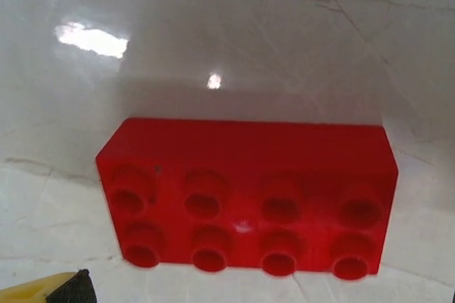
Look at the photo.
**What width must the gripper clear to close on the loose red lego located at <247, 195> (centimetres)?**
3.5 centimetres

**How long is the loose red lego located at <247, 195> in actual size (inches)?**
2.4 inches

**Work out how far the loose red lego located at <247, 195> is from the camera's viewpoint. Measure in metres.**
0.085 metres

